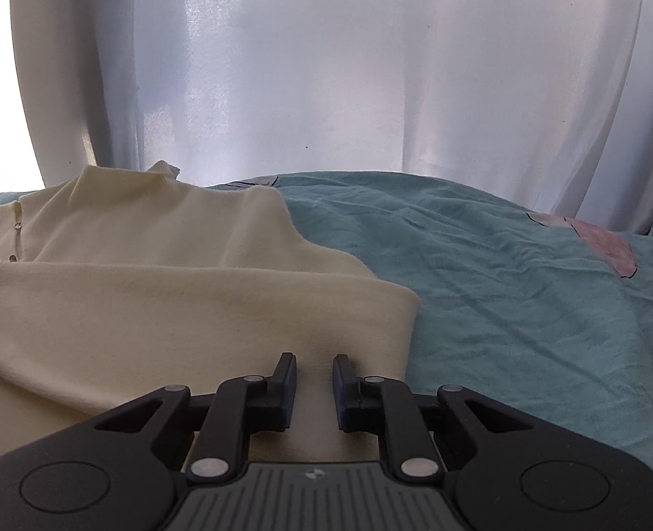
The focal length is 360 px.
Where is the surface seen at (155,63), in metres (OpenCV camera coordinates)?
(-0.182, -0.220, 0.308)

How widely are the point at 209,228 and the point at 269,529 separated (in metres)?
0.238

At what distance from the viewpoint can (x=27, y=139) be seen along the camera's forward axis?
31.7 centimetres

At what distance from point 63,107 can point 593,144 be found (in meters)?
0.656

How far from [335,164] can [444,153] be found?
0.129 meters

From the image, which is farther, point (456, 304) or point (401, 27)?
point (401, 27)

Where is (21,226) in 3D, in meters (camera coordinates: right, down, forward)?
(-0.300, -0.043, 0.255)

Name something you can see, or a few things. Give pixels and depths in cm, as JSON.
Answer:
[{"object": "teal bedsheet", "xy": [501, 292], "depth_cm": 22.2}]

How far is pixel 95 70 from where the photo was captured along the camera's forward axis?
299 millimetres

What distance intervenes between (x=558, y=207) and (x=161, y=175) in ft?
1.621

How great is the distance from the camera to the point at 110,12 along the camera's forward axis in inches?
10.03

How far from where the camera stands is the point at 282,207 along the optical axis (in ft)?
0.830

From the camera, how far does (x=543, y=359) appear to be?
17.8 centimetres

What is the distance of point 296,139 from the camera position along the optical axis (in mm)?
387

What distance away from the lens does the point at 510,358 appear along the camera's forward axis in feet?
0.594

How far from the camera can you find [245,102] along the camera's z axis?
0.354m

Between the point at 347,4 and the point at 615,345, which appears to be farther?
the point at 347,4
